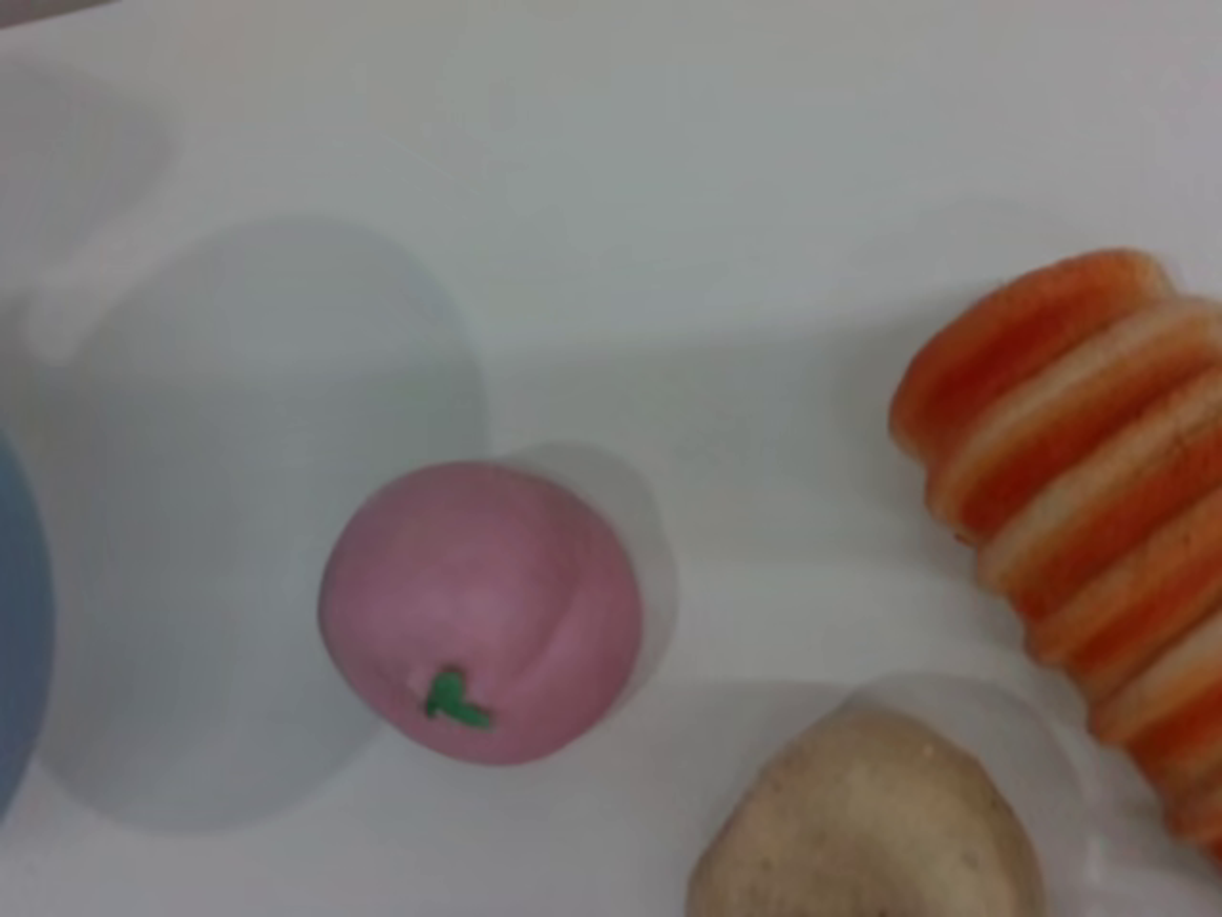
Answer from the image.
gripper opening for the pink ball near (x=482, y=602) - 6.3cm
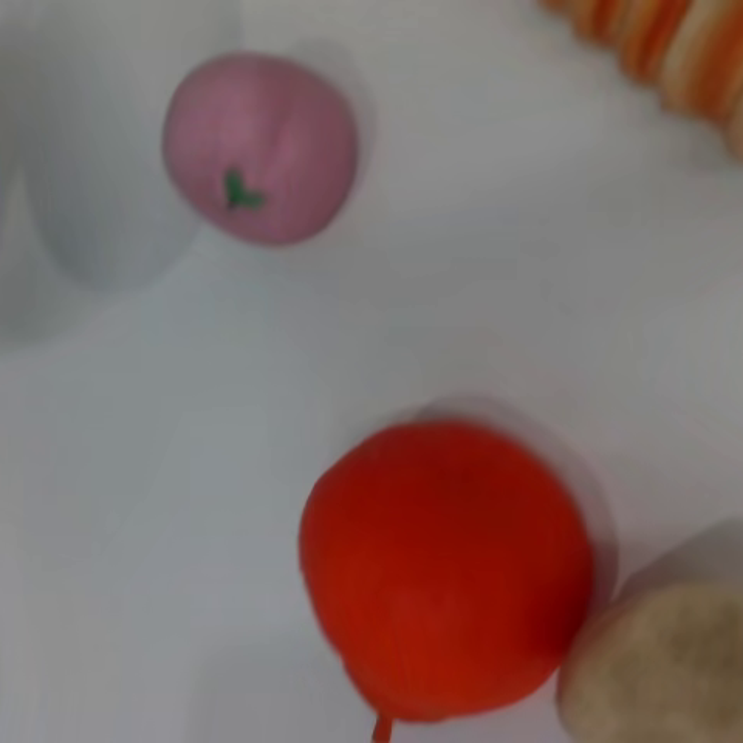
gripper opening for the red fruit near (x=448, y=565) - 7.9cm
